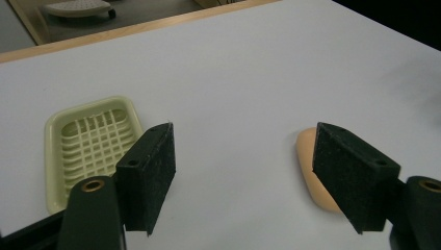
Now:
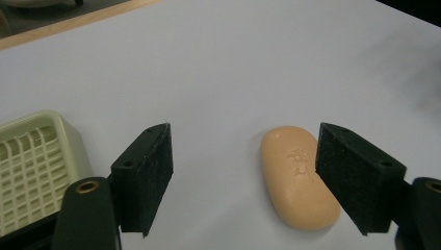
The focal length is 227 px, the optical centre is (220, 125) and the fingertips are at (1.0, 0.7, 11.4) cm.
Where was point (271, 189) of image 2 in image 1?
[307, 177]
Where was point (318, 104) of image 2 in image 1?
[344, 112]
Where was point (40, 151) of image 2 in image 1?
[111, 128]
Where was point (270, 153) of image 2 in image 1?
[304, 149]
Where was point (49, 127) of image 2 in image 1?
[119, 110]
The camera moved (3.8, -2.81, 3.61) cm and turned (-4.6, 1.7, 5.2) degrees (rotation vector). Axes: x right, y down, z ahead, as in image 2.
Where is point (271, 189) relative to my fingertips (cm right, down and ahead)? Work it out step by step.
Match in image 1: (307, 177)
Lens distortion: small
Without the rotation = (307, 177) rotated by (4.6, -1.7, -5.2) degrees = (302, 150)
Parallax in y = 150 − 189 = -39 px
Pixels from centre = 150 − 125 = 25 px
Depth = (focal length × move down − pixels from centre × move ahead) ÷ parallax = (227 × (-2.81) − 25 × 3.61) ÷ (-39) = (-637.87 − 90.25) ÷ (-39) = -728.12 ÷ (-39) = 18.7 cm
Right of the camera = (x − centre x) × depth ÷ focal length = (271 − 220) × 18.7 ÷ 227 = 4.2 cm
Down from the camera = (y − centre y) × depth ÷ focal length = (189 − 125) × 18.7 ÷ 227 = 5.3 cm
Offset = (right, down, depth) − fingertips = (4.2, 5.3, 18.7) − (1.0, 0.7, 11.4) = (3.2, 4.6, 7.3) cm
If I closed now, would that point be between the fingertips? no
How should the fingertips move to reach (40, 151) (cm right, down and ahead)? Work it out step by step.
Match in image 1: (111, 128)
Lens distortion: small
Without the rotation = (111, 128) rotated by (4.6, -1.7, -5.2) degrees = (102, 120)
Parallax in x = 102 − 40 = 62 px
Pixels from centre = 102 − 220 = -118 px
Depth = (focal length × move right − pixels from centre × move ahead) ÷ parallax = (227 × 3.8 − (-118) × 3.61) ÷ 62 = (862.6 − (-425.98)) ÷ 62 = 1288.58 ÷ 62 = 20.8 cm
Right of the camera ≈ -16.8 cm
Down from the camera ≈ 2.4 cm
Offset = (right, down, depth) − fingertips = (-16.8, 2.4, 20.8) − (1.0, 0.7, 11.4) = (-17.8, 1.7, 9.4) cm
If I closed now, would that point be between the fingertips? no
